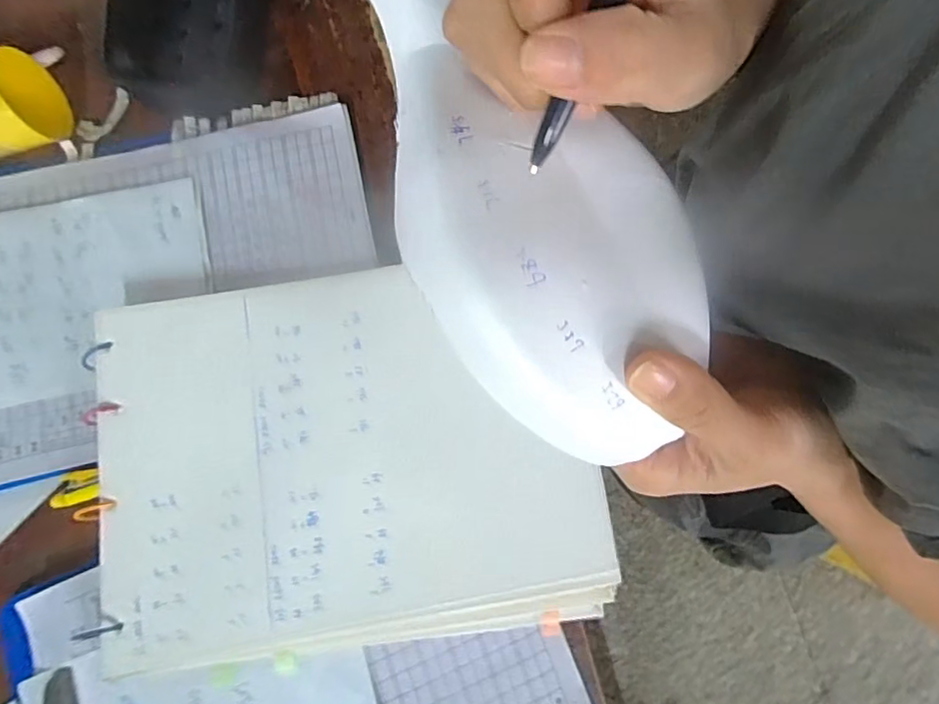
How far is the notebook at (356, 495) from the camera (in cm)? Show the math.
Edge pixels: (98, 476), (601, 476)
True size ≈ 30.6 cm
Apparent size = 601 - 98 = 503 px
Focal length ≈ 560 px
Depth = focal length · true size / apparent size = 560 · 30.6 / 503 = 34.1 cm
